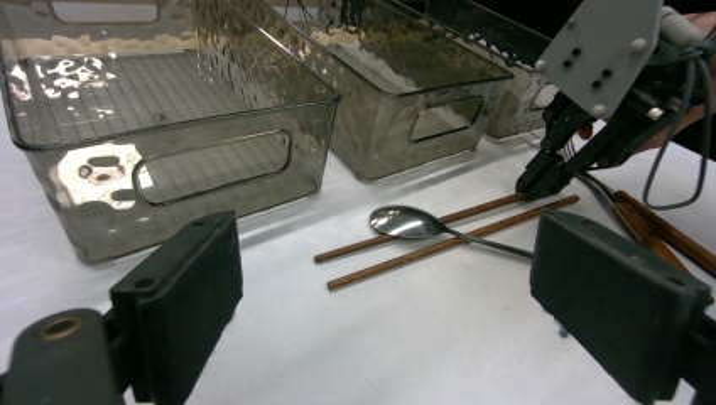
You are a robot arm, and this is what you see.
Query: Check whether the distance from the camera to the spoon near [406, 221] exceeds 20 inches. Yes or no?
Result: no
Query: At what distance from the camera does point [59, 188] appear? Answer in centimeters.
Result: around 15.6 centimeters
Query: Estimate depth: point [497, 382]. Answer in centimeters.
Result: around 18.9 centimeters
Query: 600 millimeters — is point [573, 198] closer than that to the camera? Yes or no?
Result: yes
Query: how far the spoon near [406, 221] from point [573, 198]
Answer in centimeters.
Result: around 17.2 centimeters
